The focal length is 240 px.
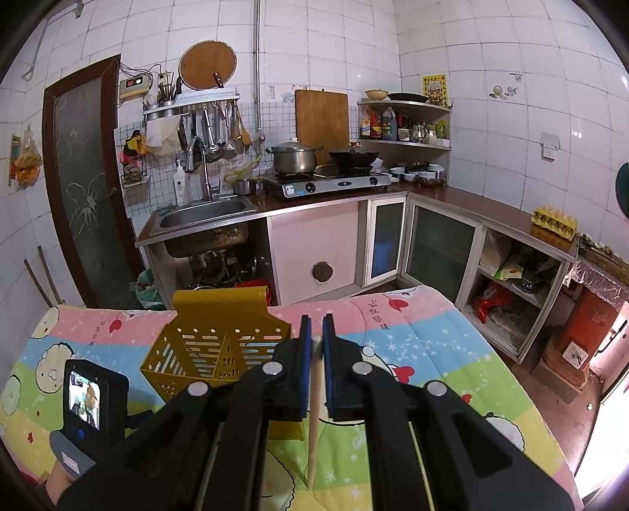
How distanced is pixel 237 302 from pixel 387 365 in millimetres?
226

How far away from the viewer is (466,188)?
1539 mm

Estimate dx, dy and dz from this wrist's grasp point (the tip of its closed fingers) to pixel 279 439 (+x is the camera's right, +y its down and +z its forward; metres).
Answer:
(-0.043, 0.178, 0.096)

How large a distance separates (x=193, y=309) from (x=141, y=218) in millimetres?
1446

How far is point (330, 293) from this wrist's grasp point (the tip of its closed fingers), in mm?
1415

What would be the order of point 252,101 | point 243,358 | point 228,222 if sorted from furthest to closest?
point 252,101 > point 228,222 > point 243,358

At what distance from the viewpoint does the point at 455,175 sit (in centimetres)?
159.4

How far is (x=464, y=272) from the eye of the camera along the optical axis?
118.7 centimetres

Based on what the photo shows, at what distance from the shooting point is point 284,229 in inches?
45.71

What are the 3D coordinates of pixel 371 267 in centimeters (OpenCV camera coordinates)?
(36.4, 6.1, 154.8)

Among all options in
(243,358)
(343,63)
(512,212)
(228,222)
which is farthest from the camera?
(343,63)

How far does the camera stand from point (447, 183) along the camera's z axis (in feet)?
5.513

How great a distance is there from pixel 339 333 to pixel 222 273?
3.769 ft

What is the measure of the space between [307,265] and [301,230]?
21.9cm

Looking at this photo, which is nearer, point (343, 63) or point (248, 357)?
point (248, 357)

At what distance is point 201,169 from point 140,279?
77.8 cm

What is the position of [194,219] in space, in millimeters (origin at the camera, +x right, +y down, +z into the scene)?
(-564, -181, 1020)

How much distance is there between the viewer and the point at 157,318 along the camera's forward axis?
1.311 feet

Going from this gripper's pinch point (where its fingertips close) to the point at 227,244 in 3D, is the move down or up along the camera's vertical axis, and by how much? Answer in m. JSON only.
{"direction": "up", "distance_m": 0.101}

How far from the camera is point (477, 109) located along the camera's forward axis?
1210 millimetres

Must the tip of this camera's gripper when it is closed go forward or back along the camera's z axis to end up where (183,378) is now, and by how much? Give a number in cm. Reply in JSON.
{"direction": "forward", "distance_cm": 4.2}

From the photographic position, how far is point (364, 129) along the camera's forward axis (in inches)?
66.41

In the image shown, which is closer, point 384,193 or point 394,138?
point 384,193

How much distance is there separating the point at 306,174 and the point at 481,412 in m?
1.299

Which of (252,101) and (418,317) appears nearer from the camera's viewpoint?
(418,317)

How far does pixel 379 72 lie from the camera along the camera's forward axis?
1.574 m

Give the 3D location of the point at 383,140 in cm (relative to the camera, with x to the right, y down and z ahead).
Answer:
(51.8, -89.6, 163.7)
